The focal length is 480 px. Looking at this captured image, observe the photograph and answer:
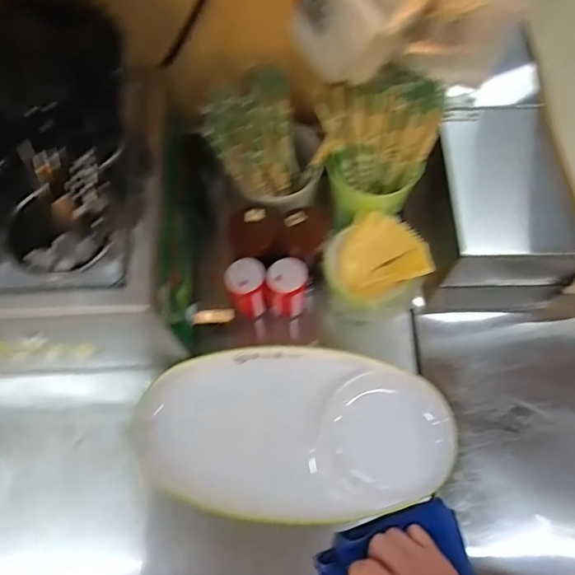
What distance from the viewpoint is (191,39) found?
516 millimetres

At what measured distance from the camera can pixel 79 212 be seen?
1.279ft

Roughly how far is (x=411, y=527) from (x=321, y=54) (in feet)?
1.71

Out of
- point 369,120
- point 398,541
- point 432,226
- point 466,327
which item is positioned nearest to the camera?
point 398,541

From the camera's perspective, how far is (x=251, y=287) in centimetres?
57.1

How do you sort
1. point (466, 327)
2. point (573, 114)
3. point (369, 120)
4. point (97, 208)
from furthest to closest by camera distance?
point (573, 114) > point (466, 327) > point (369, 120) > point (97, 208)

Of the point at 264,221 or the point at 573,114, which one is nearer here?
the point at 264,221

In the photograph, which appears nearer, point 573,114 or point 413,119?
point 413,119

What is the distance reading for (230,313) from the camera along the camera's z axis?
1.958ft

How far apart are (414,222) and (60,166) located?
509mm

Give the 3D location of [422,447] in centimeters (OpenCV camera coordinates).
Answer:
(15.7, 18.7, 55.9)

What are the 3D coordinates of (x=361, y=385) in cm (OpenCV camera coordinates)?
(9.0, 11.9, 58.5)

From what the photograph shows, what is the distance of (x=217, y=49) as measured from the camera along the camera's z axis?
0.52 metres

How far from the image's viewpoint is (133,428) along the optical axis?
57.7cm

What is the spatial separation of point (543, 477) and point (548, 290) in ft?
0.81

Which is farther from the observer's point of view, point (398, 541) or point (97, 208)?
point (398, 541)

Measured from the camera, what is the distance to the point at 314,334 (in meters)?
0.76

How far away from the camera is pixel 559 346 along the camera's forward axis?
0.63 metres

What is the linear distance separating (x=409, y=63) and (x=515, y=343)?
38.2 cm

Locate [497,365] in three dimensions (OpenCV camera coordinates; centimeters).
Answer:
(28.2, 10.4, 64.0)

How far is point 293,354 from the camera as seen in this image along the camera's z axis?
1.974 feet

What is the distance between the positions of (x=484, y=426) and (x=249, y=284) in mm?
344

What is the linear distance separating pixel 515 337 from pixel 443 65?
1.176 ft
